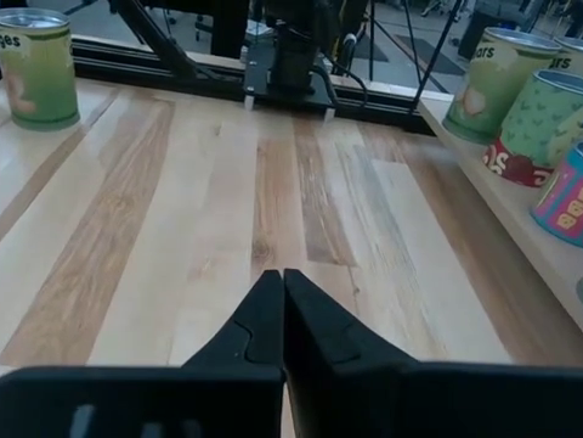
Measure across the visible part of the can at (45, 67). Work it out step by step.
Actual size ~ 6.4 cm
Edge pixels: (2, 72), (72, 64)
Apparent size = sqrt((72 - 2)**2 + (72 - 64)**2) = 70 px
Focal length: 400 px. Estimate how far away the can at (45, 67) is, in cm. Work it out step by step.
Depth = focal length * actual size / apparent size = 400 * 6.4 / 70 = 36.6 cm
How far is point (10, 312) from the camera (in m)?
0.236
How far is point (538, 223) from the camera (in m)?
0.305
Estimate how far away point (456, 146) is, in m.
0.404
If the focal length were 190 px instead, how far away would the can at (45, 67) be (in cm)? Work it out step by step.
Depth = focal length * actual size / apparent size = 190 * 6.4 / 70 = 17.4 cm
